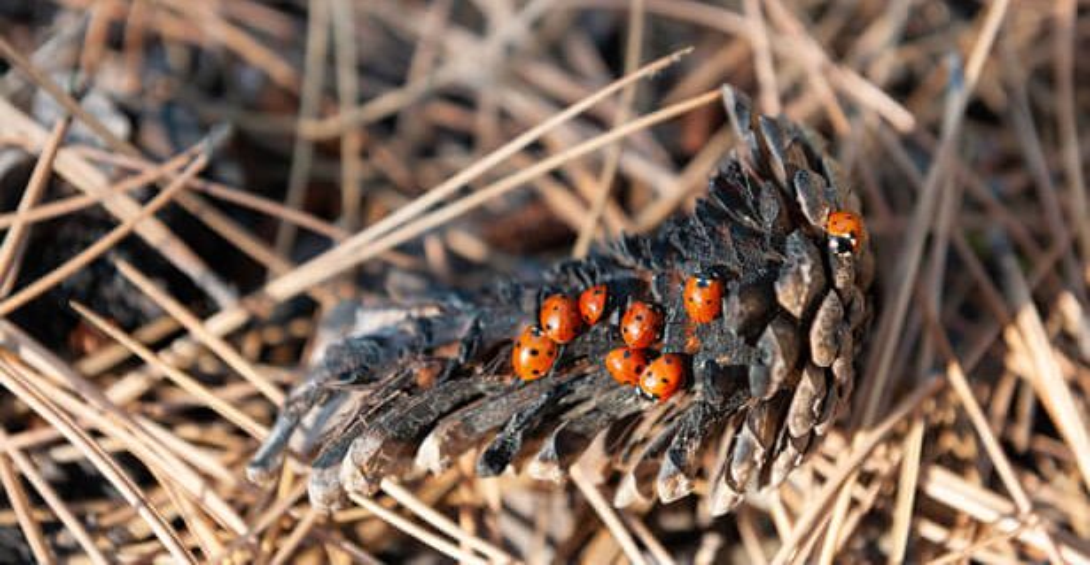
Operator: Depth to the burnt pine cone near column 578, row 401, please. Give it in metres. Round it.
Robot: Close to 0.16 m.
Operator: how long the burnt pine cone near column 578, row 401 is? Give it in metres. Round it.
Robot: 0.08 m.
